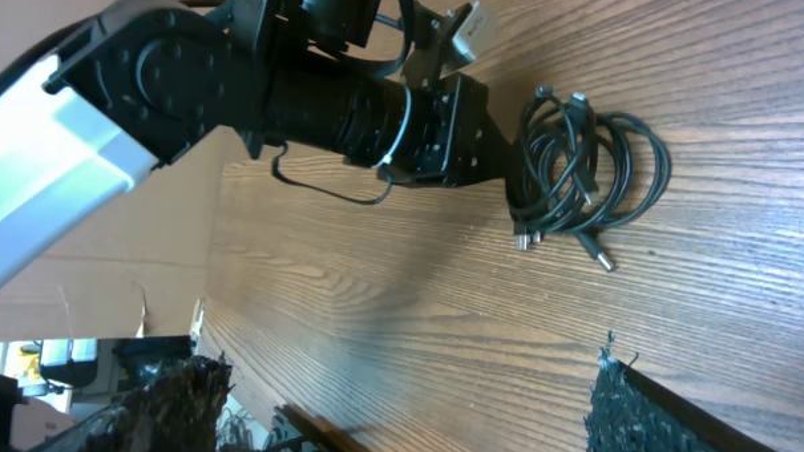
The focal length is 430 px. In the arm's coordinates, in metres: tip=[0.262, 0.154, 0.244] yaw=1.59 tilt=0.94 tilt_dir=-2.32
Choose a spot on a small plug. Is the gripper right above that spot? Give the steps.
Small plug: pixel (589, 242)
Going straight down, the gripper lands at: (695, 327)
Gap right in the image: about -0.063 m
Gap up in the image: about 0.059 m
Image right, in the arm's axes = (cos(yaw), sin(yaw)) = (cos(1.59), sin(1.59)) = (-0.019, 1.000)
Image up, in the arm's axes = (-sin(yaw), cos(yaw)) = (-1.000, -0.019)
Move = gap right * image right + gap up * image up = -0.063 * (-0.019, 1.000) + 0.059 * (-1.000, -0.019) = (-0.058, -0.064) m
Target = tip + move = (0.262, 0.154) + (-0.058, -0.064) = (0.204, 0.090) m
Length of the move = sqrt((-0.058)^2 + (-0.064)^2) = 0.086 m
Lined up (within 0.02 m)? 0.086 >= 0.02, so no
